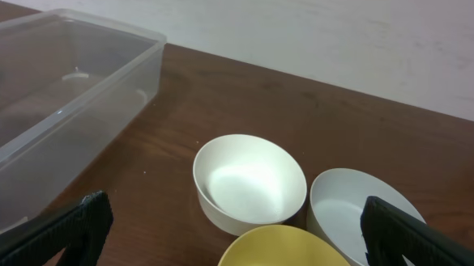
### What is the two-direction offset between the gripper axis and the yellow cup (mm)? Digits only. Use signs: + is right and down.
[+39, +128]

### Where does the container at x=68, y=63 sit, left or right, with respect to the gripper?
left

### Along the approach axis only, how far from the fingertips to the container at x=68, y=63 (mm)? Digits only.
352

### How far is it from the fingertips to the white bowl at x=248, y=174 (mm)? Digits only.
233

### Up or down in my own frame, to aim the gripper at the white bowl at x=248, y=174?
down

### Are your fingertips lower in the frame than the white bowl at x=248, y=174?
yes

